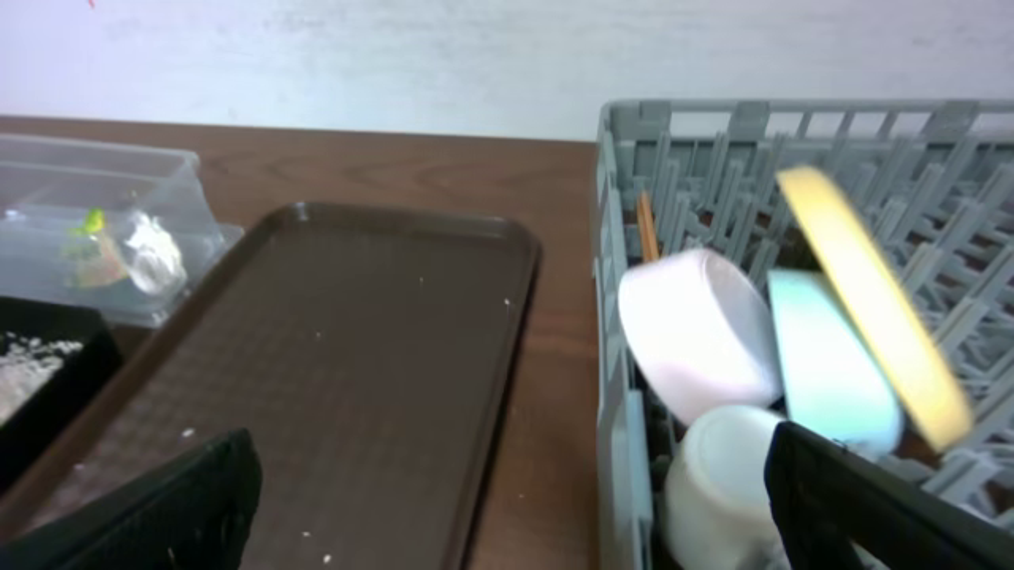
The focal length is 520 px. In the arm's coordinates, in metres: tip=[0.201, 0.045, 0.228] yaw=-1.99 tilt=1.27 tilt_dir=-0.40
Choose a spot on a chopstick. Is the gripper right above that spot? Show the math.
Chopstick: pixel (645, 222)
Spot straight below the gripper: below the image
Offset right in the image ~ 0.122 m
Offset up in the image ~ 0.362 m
Image right, in the arm's axes = (cos(yaw), sin(yaw)) = (cos(-1.99), sin(-1.99)) = (-0.407, -0.913)
Image up, in the arm's axes = (-sin(yaw), cos(yaw)) = (0.913, -0.407)
Move = offset right * image right + offset up * image up = 0.122 * (-0.407, -0.913) + 0.362 * (0.913, -0.407) = (0.281, -0.259) m
Goal = tip + move = (0.201, 0.045) + (0.281, -0.259) = (0.482, -0.214) m
Distance to move = sqrt(0.281**2 + (-0.259)**2) = 0.382 m
Lined up (within 0.02 m)? 0.382 >= 0.02, so no
